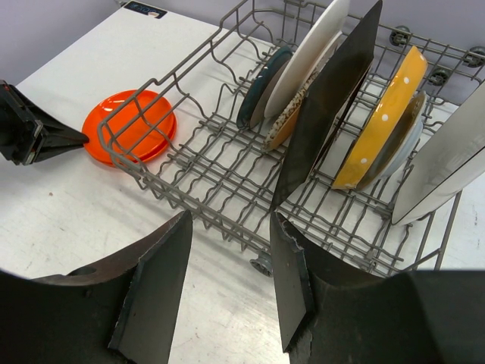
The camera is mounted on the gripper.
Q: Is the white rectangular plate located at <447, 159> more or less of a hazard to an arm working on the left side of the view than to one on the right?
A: less
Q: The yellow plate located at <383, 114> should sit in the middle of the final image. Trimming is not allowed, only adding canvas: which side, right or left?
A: right
